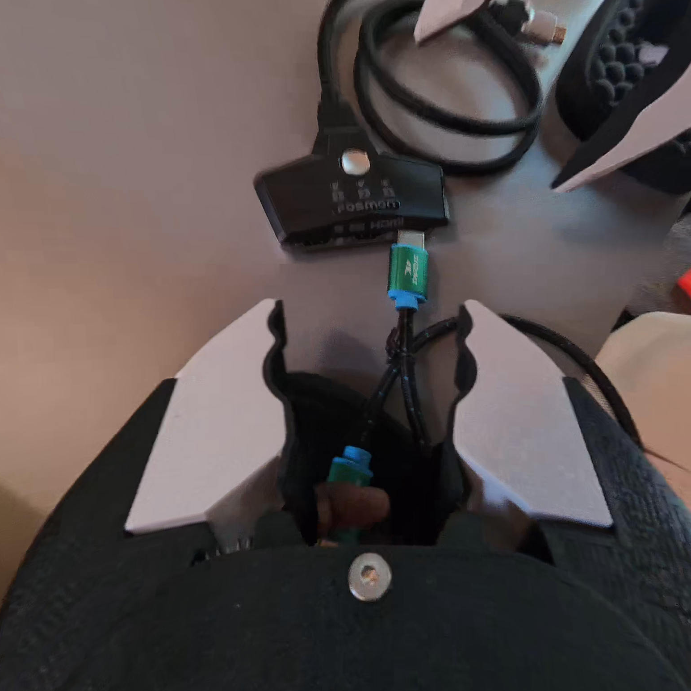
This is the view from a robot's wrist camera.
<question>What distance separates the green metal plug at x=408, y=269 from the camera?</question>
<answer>~6.7 in</answer>
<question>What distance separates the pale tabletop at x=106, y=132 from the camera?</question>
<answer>~7.5 in</answer>
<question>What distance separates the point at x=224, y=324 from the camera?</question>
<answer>~7.0 in</answer>
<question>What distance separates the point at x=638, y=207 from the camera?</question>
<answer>~8.6 in</answer>
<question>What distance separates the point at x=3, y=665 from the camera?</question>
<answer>~2.0 in</answer>
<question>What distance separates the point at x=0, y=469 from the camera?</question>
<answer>~6.1 in</answer>
